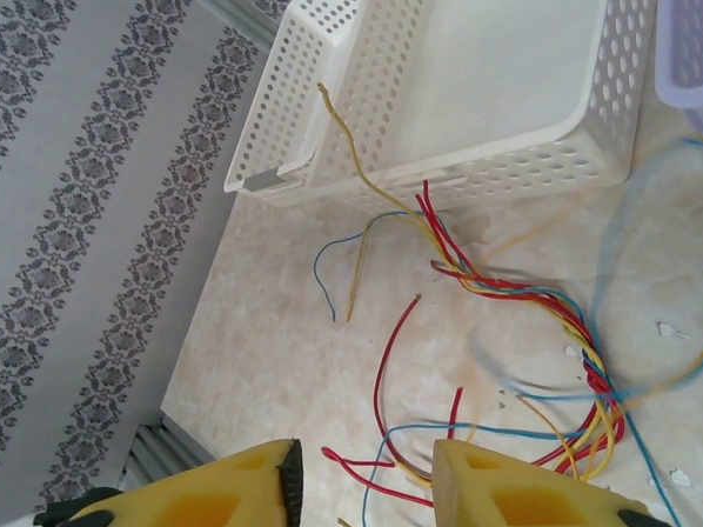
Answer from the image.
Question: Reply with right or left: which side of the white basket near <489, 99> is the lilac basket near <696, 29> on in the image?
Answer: right

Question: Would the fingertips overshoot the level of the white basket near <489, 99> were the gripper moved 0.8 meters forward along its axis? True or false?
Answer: true

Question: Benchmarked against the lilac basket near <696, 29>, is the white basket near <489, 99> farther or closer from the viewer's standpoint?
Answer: farther

